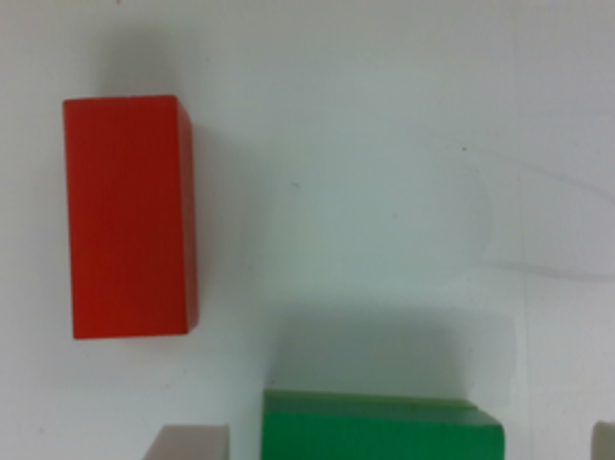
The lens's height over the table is 7.7 in.
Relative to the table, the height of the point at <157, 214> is 1.1 in.
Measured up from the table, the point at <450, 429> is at 1.1 in.
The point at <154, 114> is 1.1 in above the table.
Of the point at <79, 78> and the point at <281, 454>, the point at <79, 78> is lower.
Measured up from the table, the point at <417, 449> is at 1.1 in.
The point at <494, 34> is 0.0 in above the table.
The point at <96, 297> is 1.1 in above the table.
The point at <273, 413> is 1.0 in above the table.
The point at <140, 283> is 1.1 in above the table.
